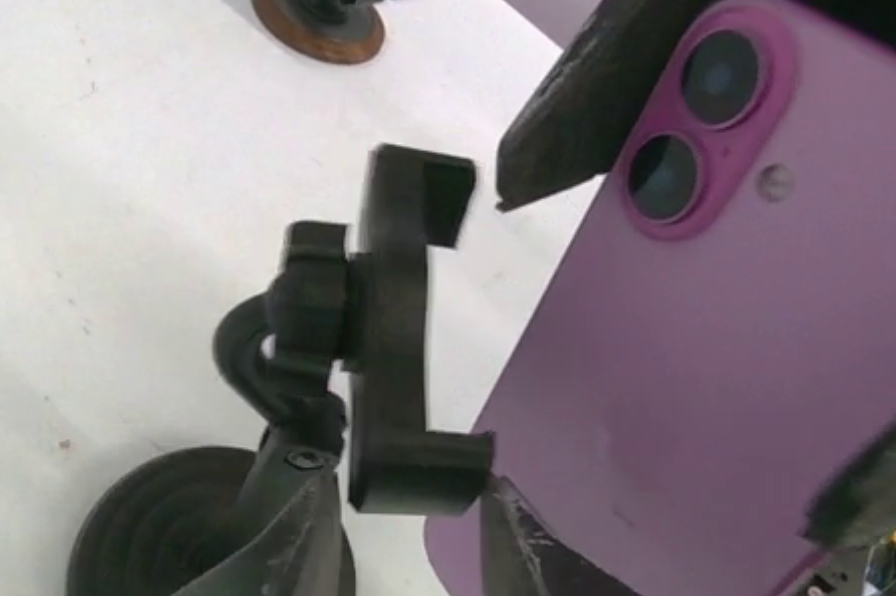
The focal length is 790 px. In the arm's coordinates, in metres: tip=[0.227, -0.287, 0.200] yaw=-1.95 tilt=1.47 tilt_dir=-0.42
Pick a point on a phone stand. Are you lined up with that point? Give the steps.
Phone stand: pixel (392, 336)
Going straight down, the gripper lands at: (408, 474)
Gap right in the picture ≈ -0.009 m
Gap up in the picture ≈ 0.020 m
Picture right, in the arm's axes = (cos(yaw), sin(yaw)) = (cos(-1.95), sin(-1.95)) = (-0.370, -0.929)
Picture up, in the arm's axes = (-sin(yaw), cos(yaw)) = (0.929, -0.370)
Move = gap right * picture right + gap up * picture up = -0.009 * (-0.370, -0.929) + 0.020 * (0.929, -0.370) = (0.022, 0.001) m
Target = tip + move = (0.227, -0.287) + (0.022, 0.001) = (0.249, -0.286) m
Length of the move = sqrt(0.022^2 + 0.001^2) = 0.022 m
Lined up (within 0.02 m)? 0.022 >= 0.02, so no
